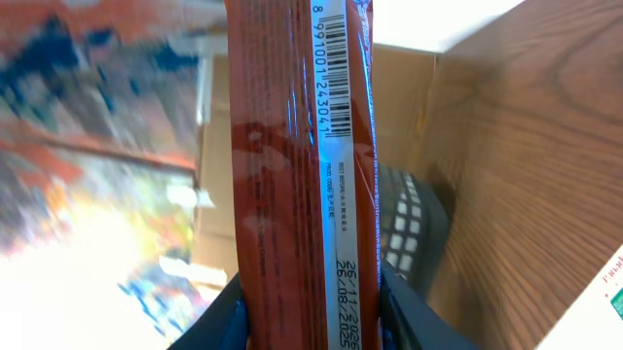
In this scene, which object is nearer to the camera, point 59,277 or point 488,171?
point 488,171

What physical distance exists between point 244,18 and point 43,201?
134.1 centimetres

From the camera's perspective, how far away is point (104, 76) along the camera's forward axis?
0.93 m

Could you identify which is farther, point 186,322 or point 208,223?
point 186,322

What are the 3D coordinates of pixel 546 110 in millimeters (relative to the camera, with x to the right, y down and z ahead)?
(225, -60, 296)

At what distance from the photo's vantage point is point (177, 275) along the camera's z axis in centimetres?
104.7

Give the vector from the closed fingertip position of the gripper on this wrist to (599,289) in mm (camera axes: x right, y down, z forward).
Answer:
(163, 30, 81)

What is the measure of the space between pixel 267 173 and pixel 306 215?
1.4 cm

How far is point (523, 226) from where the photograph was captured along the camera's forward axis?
0.978 feet

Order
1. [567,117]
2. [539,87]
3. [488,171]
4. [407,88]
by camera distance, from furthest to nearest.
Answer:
[407,88] → [488,171] → [539,87] → [567,117]

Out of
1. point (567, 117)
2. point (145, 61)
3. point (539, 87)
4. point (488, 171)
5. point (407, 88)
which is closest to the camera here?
point (567, 117)

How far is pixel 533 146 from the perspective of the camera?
11.99 inches

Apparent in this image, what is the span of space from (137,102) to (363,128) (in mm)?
1022

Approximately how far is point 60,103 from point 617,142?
4.130ft

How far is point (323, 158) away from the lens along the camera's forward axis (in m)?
0.07

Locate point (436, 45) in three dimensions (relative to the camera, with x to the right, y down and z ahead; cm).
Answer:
(29.0, -29.1, 71.2)

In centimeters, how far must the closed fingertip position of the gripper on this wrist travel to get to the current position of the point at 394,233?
42.2

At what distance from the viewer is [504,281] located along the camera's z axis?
31.0 cm

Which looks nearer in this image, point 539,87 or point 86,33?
point 539,87

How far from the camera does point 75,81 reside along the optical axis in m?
0.95

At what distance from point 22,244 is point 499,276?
1460 mm

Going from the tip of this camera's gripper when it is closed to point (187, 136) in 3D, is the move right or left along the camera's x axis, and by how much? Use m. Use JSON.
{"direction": "left", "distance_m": 0.354}

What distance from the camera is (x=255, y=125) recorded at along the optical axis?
0.08 meters

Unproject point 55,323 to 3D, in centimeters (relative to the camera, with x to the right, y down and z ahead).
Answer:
(-94.7, 56.1, 117.2)

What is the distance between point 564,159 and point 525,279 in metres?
0.11

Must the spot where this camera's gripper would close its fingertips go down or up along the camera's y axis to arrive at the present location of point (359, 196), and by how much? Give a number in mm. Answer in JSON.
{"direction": "up", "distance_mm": 30}

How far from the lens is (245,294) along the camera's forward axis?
0.08 metres
